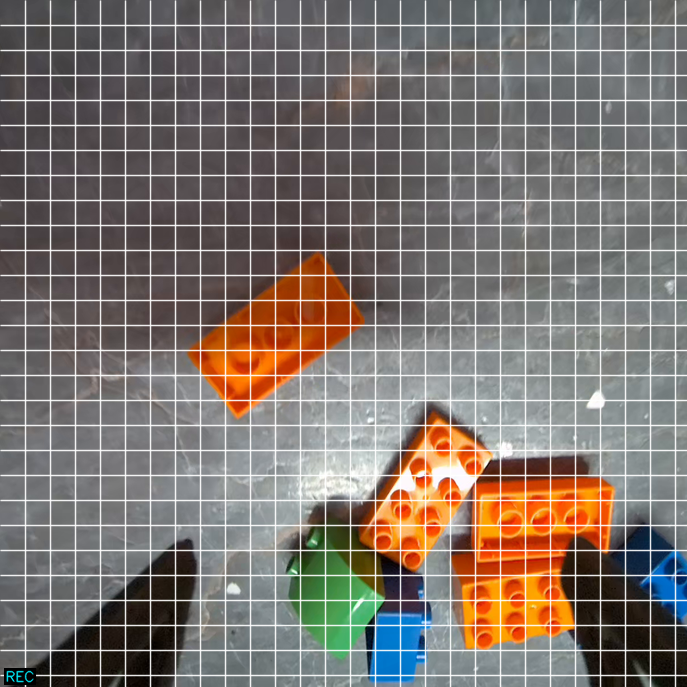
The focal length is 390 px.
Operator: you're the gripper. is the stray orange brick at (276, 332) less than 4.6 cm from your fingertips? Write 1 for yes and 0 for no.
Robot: 0
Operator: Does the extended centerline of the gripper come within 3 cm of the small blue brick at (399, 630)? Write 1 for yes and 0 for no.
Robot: 0
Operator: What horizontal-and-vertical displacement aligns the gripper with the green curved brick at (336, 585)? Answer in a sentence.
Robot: In the wrist camera view, aligning the jaws with the green curved brick at (336, 585) takes a move of 1.6 cm left and 6.5 cm down.
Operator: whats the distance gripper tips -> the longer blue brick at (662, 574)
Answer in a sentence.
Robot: The gap from the gripper tips to the longer blue brick at (662, 574) is around 16.9 cm.
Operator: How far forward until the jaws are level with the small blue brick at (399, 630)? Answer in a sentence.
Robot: Along where the gripper points, the separation between its tips and the small blue brick at (399, 630) is 3.1 cm.
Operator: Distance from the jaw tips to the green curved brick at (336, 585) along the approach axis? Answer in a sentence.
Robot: Ignoring sideways offset, the green curved brick at (336, 585) is ahead of the fingertips along the gripper's axis by 3.7 cm.
